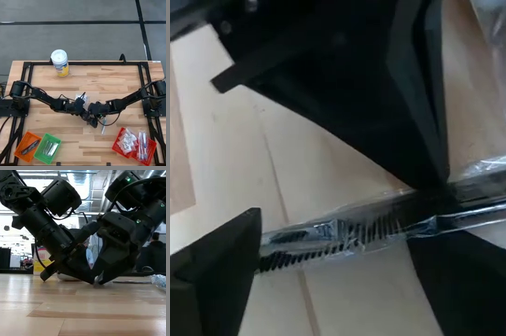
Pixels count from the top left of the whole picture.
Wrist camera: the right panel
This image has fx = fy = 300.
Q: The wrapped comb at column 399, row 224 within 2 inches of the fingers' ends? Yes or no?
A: Yes
